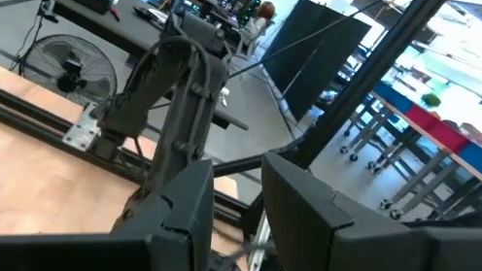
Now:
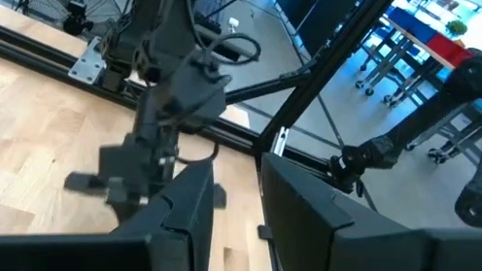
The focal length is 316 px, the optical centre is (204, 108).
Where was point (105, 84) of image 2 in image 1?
[98, 152]
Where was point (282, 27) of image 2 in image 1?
[269, 91]
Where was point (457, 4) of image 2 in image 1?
[429, 77]
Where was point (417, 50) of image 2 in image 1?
[396, 119]
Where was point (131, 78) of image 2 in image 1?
[124, 145]
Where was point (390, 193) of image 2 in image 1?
hidden
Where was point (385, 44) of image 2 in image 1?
[366, 111]
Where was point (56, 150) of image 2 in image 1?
[43, 221]
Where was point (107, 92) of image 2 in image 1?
[99, 160]
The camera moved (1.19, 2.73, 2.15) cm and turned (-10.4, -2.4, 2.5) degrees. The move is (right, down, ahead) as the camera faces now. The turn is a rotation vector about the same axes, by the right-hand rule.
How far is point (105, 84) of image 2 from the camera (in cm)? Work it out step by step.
Match in image 1: (98, 152)
Lens distortion: small
With the camera's turn undone = (98, 152) rotated by (10.4, 2.4, -2.5) degrees = (114, 98)
Disparity in y = 98 - 84 = 14 px
Pixels from centre = 98 - 108 = -10 px
Depth = (focal length × move down - pixels from centre × move ahead) / disparity = (316 × 2.73 - (-10) × 2.15) / 14 = (862.68 - (-21.5)) / 14 = 884.18 / 14 = 63.2 cm
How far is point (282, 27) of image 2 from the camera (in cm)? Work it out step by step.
Match in image 1: (269, 91)
Lens distortion: small
With the camera's turn undone = (269, 91) rotated by (10.4, 2.4, -2.5) degrees = (283, 29)
Disparity in y = 29 - 27 = 2 px, too small to triangulate
Depth by eye ≈ 518.1 cm
